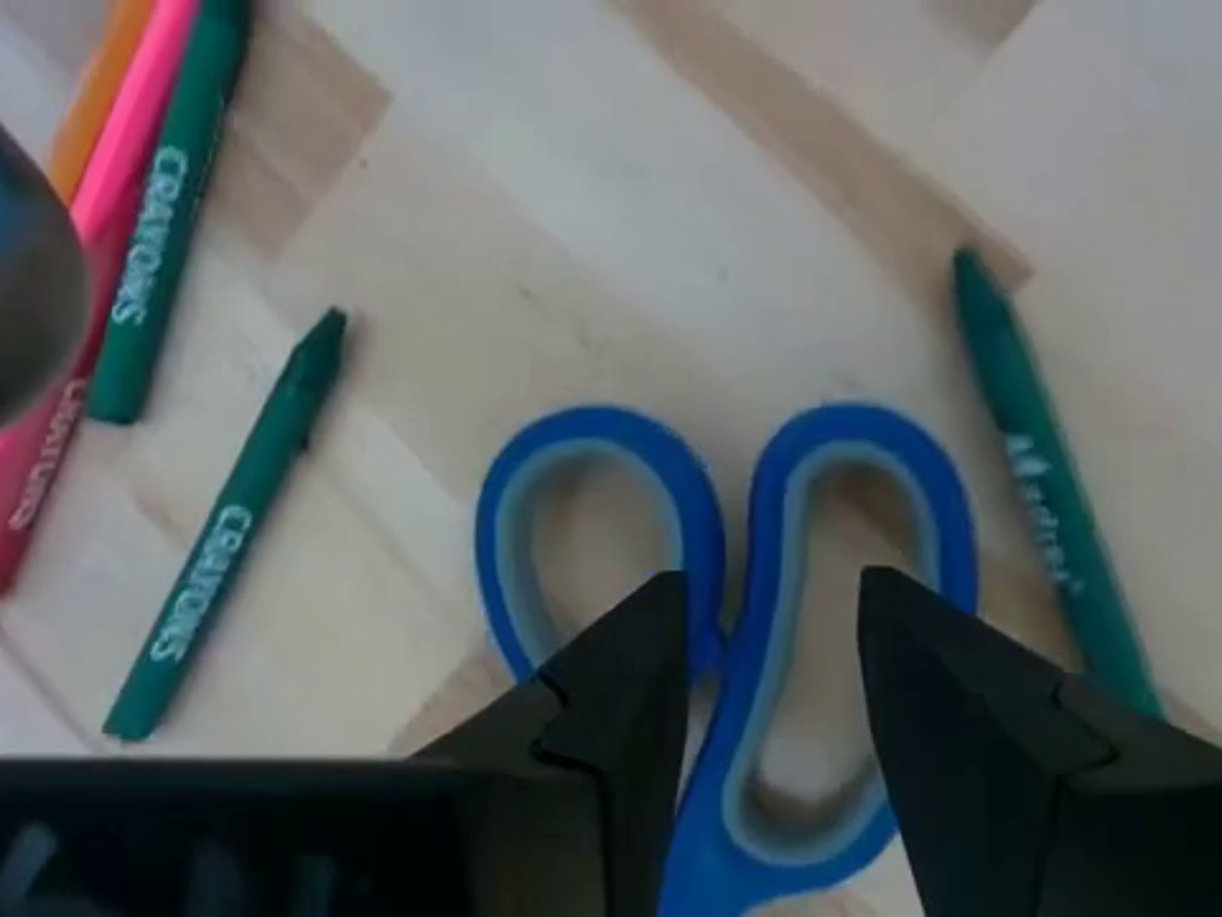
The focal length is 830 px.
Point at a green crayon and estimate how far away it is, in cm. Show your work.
Pixel: (281, 431)
Edges: (123, 739), (343, 314)
Size in pixels = √((343 − 123)² + (739 − 314)²) = 479 px
Actual size ≈ 8.7 cm
Depth = focal length × actual size / size in pixels = 830 × 8.7 / 479 = 15.1 cm
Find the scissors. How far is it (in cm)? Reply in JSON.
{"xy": [739, 864], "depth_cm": 12.1}
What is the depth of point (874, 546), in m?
0.124
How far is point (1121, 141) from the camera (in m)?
0.117
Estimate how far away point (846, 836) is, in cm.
12.1
